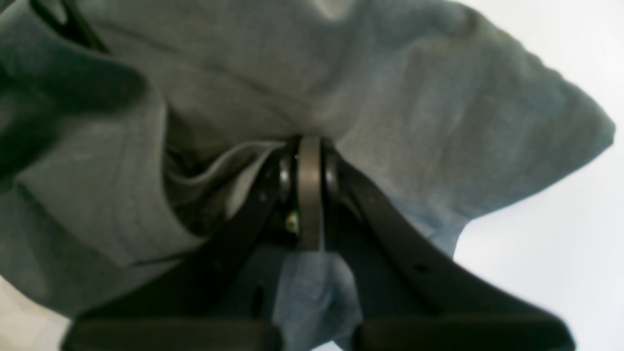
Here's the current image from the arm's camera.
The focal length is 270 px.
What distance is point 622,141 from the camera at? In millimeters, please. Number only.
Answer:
137
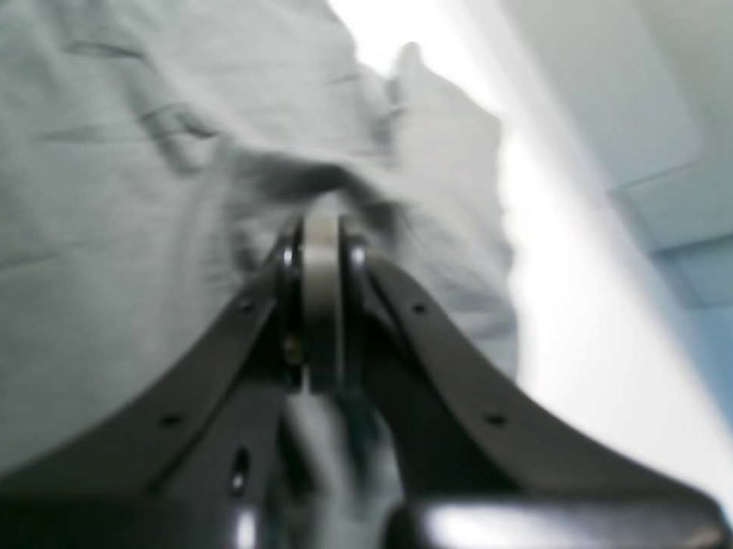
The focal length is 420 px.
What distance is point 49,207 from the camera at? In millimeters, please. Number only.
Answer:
154
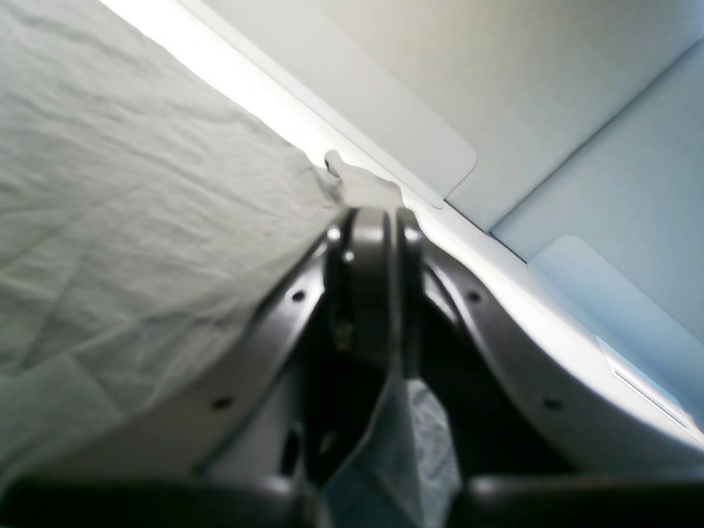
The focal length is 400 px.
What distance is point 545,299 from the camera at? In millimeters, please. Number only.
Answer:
700
